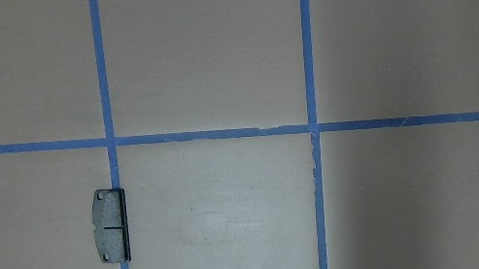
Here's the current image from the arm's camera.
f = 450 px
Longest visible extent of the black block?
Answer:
3.5 in
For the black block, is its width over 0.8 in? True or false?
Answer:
True
